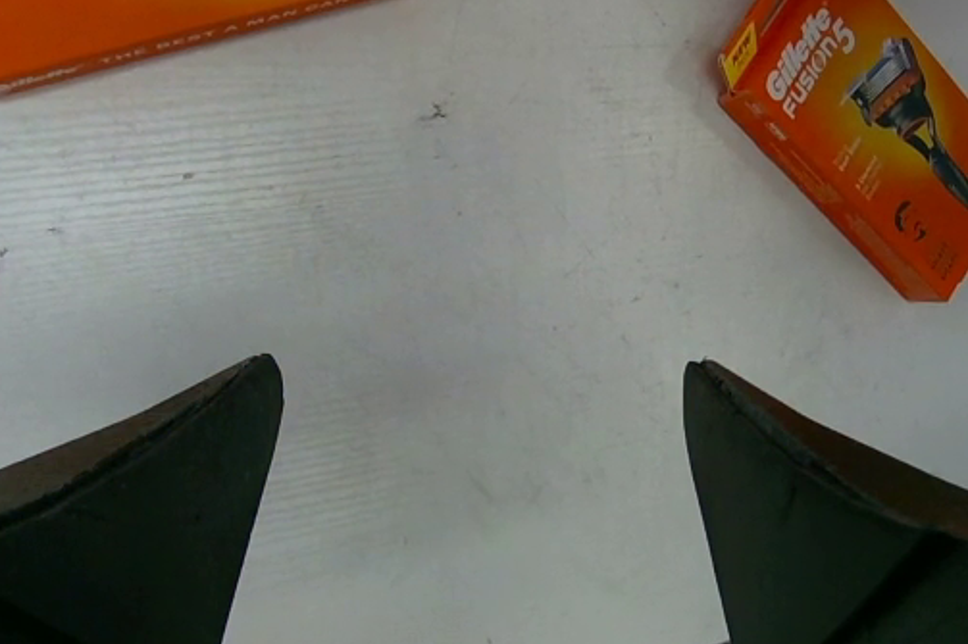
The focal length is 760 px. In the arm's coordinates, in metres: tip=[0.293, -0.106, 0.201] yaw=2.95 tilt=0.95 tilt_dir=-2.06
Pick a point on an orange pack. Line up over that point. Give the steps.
Orange pack: at (832, 83)
Spot straight below the gripper: (342, 326)
Error right in the image ≈ 0.242 m
Error up in the image ≈ 0.121 m
Image right, in the arm's axes = (cos(yaw), sin(yaw)) = (cos(2.95), sin(2.95)) = (-0.982, 0.190)
Image up, in the arm's axes = (-sin(yaw), cos(yaw)) = (-0.190, -0.982)
Move = error right * image right + error up * image up = 0.242 * (-0.982, 0.190) + 0.121 * (-0.190, -0.982) = (-0.261, -0.073) m
Target = tip + move = (0.293, -0.106) + (-0.261, -0.073) = (0.032, -0.179) m
Distance to move = sqrt((-0.261)^2 + (-0.073)^2) = 0.271 m
Already lined up (within 0.02 m)? 0.271 >= 0.02, so no
